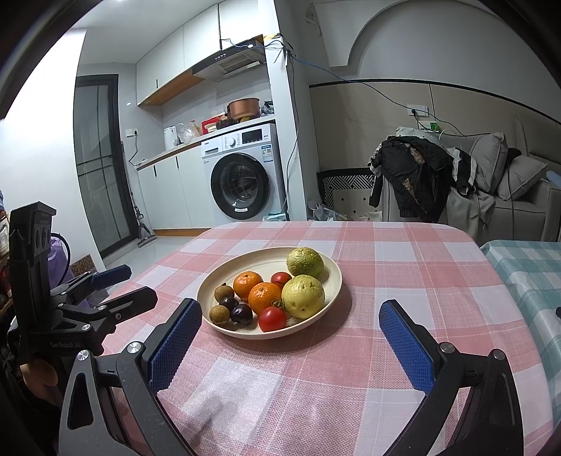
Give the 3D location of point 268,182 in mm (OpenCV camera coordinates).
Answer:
(-144, -409, 1397)

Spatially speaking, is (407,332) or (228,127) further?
(228,127)

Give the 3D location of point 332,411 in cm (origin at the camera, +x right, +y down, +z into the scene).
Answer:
(3.5, 13.7, 13.3)

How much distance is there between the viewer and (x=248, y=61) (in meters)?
1.513

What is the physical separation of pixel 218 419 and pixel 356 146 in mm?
1937

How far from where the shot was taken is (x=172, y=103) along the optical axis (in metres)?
2.112

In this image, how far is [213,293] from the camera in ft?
0.971

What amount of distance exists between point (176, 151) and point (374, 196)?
5.896ft

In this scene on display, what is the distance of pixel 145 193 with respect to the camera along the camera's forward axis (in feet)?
7.008

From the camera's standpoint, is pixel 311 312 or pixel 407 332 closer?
pixel 407 332

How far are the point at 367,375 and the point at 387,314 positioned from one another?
11.2 cm

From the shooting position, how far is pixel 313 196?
1659mm

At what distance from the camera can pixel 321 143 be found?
1755 mm

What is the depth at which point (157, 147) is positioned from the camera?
2300mm

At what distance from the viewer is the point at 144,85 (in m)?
1.665

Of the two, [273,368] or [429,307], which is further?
[429,307]

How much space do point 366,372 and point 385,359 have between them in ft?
0.079

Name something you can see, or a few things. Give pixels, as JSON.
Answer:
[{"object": "teal checked cloth", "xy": [525, 274]}]
